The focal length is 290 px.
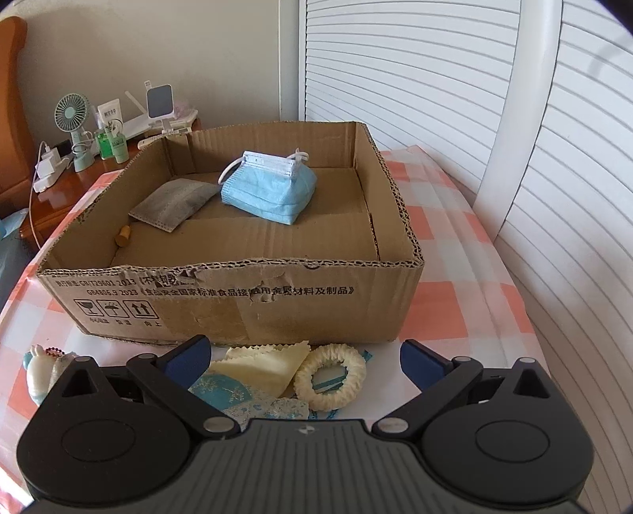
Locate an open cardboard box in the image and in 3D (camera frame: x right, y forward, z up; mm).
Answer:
[237,285], at (-35, 145, -7)

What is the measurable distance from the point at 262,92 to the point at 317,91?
0.684 feet

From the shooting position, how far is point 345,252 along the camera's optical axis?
234mm

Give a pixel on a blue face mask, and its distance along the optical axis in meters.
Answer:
(269,189), 0.250 meters

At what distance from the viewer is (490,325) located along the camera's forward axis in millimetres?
200

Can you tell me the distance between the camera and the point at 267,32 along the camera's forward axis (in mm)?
682

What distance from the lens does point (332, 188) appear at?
31.0 centimetres

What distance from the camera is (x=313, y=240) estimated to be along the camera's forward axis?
243 millimetres

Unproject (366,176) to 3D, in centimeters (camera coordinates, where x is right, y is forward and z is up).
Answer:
(6.0, 27.9, 9.4)

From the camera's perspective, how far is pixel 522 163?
23.9cm

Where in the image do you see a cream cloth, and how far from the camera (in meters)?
(265,365), 0.170 meters

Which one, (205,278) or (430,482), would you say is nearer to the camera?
(430,482)

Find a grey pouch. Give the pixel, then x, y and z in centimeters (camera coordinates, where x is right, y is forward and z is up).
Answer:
[173, 203], at (-13.1, 26.4, 6.7)

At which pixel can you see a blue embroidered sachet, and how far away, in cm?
(237, 395), 14.3 cm

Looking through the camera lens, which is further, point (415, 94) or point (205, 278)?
point (415, 94)

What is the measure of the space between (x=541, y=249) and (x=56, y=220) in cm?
80.9

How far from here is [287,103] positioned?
868mm

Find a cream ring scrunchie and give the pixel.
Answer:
(330, 375)

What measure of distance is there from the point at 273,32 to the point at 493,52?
0.732 m

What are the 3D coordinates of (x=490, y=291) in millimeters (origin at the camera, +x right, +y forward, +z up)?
(162, 224, -18)

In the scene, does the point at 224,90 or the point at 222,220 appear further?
the point at 224,90

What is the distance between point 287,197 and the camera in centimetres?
24.0

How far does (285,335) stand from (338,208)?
148mm
